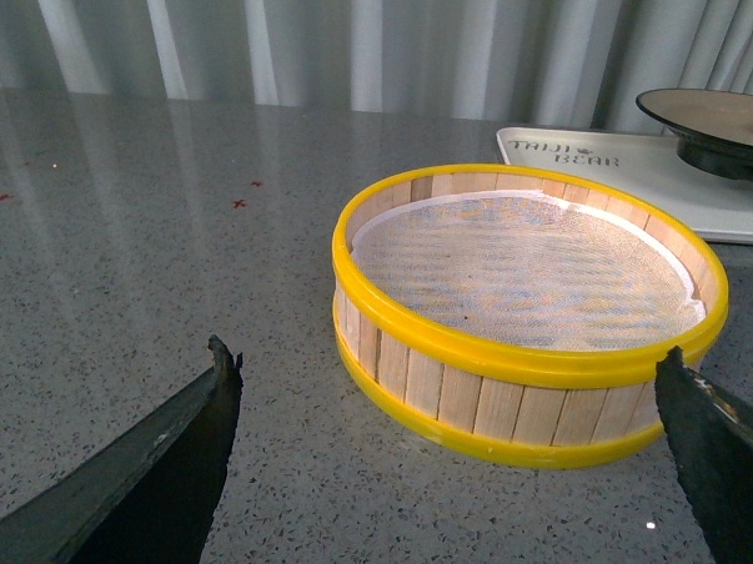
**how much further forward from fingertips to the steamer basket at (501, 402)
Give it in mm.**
80 mm.

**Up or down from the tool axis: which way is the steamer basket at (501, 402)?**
Down.

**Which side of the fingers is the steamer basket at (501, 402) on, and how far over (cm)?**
3.5 cm to the right.

